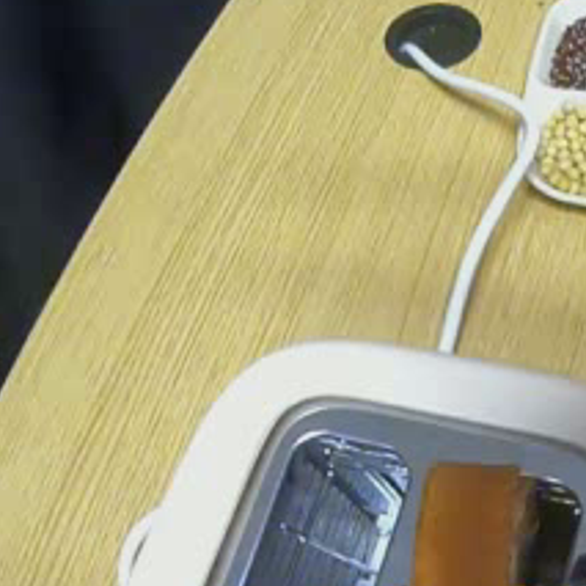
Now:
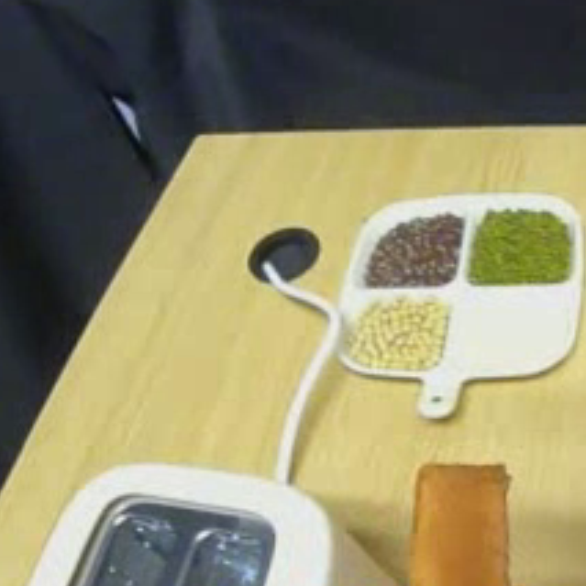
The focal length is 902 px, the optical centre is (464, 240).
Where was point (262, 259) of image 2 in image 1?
[404, 39]
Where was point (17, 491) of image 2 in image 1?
[63, 322]
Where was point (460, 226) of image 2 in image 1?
out of view
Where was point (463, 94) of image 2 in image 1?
out of view
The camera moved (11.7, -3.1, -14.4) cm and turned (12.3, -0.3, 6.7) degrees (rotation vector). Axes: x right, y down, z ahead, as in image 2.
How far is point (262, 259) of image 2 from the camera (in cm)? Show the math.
In image 1: (404, 39)
Lens distortion: too large to triangulate
Depth by eye: about 69.7 cm
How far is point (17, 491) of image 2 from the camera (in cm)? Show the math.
In image 1: (63, 322)
Lens distortion: too large to triangulate
Depth by eye: about 56.0 cm
